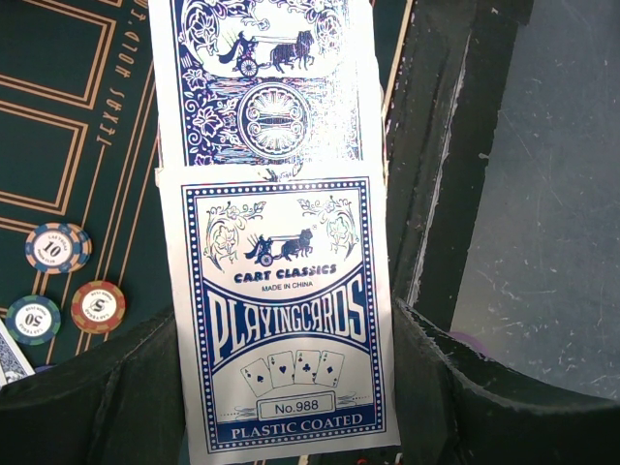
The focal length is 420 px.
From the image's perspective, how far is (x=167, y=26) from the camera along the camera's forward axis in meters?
0.11

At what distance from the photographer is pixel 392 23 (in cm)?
40.1

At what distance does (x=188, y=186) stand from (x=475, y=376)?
8.3 cm

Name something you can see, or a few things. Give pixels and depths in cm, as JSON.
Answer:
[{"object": "box", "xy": [281, 242], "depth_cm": 11.9}, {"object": "blue-backed card", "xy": [266, 77], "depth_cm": 11.8}]

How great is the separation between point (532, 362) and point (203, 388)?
1.458ft

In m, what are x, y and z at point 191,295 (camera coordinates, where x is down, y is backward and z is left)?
(0.017, -0.113, 0.032)

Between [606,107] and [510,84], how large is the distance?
119 millimetres

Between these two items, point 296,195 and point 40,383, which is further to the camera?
point 296,195

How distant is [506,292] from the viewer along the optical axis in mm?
419

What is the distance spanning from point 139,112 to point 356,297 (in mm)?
308

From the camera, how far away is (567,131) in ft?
1.42

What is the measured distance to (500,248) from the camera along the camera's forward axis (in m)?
0.42

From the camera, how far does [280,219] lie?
118 mm

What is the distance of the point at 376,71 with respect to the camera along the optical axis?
12.6 cm

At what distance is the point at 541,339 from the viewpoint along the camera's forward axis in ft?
1.40

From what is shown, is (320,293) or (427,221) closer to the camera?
(320,293)

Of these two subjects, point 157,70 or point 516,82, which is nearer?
point 157,70

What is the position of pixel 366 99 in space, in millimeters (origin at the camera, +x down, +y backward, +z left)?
(-40, -125, -17)
